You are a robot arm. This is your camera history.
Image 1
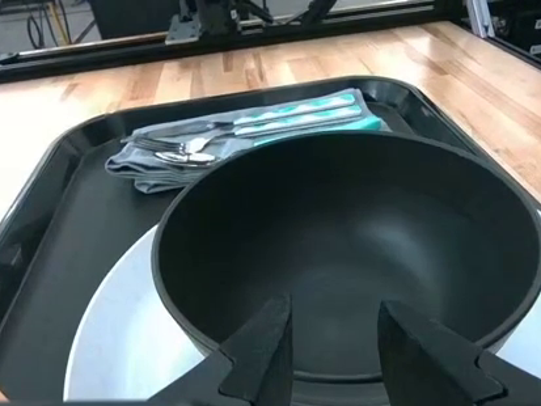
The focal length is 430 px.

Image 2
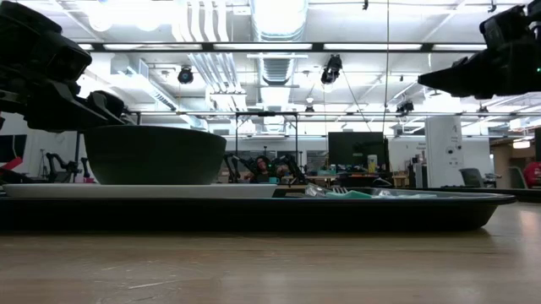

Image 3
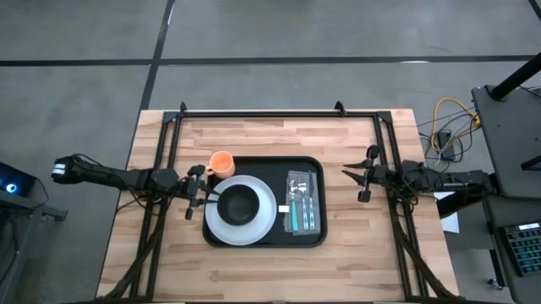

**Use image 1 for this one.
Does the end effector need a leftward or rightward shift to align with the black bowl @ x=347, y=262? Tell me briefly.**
The answer is right.

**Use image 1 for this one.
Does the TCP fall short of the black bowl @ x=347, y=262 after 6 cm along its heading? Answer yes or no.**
yes

